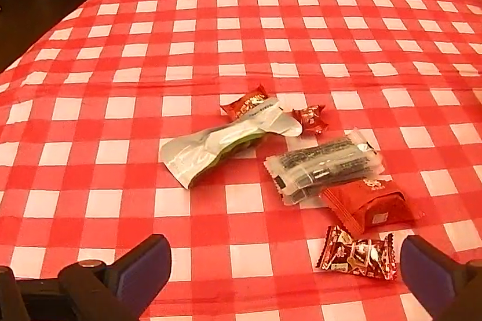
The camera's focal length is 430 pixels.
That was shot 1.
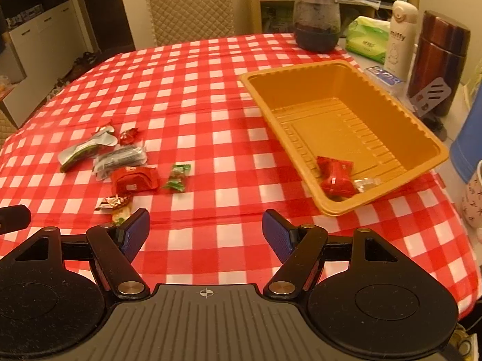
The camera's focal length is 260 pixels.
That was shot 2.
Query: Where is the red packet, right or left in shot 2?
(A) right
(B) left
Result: B
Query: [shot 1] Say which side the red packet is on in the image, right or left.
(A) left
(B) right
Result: B
